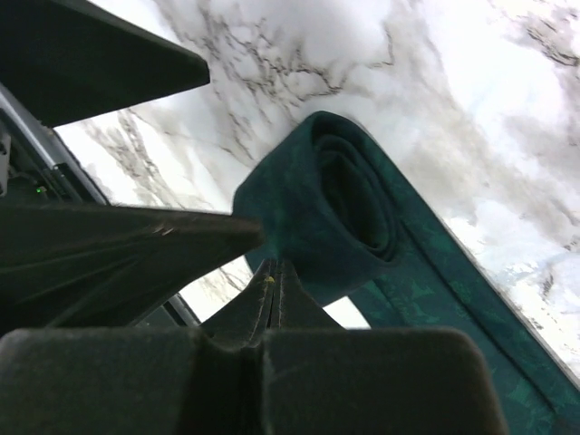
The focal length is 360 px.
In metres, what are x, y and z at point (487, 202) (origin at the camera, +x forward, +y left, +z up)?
(0.158, -0.087, 0.008)

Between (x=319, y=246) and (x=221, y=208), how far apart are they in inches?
4.65

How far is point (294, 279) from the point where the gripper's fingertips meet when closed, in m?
0.034

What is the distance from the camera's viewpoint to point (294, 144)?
0.494 ft

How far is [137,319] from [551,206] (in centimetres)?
16.4

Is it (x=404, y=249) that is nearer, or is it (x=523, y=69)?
(x=523, y=69)

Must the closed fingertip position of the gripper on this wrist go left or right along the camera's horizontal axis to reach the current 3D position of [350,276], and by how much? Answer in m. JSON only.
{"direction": "right", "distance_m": 0.030}

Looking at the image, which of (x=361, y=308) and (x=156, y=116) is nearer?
(x=361, y=308)

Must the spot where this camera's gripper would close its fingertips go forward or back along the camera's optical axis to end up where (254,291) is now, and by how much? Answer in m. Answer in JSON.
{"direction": "back", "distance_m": 0.045}

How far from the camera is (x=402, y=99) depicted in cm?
16.0

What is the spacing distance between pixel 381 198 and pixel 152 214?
0.363 feet

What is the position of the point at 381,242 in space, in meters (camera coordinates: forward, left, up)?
(0.166, -0.042, -0.011)

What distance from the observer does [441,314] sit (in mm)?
179

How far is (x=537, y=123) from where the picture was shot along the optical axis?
13.8 cm

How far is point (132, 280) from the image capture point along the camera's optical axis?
0.101 m

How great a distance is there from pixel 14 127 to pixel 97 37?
0.274m

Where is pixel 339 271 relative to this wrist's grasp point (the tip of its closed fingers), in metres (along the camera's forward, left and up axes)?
(0.000, -0.026, -0.002)

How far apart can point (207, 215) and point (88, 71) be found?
90mm

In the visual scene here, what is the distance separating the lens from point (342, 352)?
0.107ft

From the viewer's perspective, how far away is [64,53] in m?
0.131

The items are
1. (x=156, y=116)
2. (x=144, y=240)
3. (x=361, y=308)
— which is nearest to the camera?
(x=144, y=240)

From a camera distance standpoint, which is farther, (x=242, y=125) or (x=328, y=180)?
(x=242, y=125)

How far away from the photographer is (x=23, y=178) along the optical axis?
0.337 metres

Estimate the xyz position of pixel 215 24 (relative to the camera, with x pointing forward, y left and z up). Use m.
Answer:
(0.194, 0.042, 0.107)

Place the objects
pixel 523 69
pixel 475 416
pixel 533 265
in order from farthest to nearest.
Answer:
1. pixel 533 265
2. pixel 523 69
3. pixel 475 416

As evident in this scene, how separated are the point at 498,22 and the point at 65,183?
0.361 m

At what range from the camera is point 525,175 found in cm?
14.6
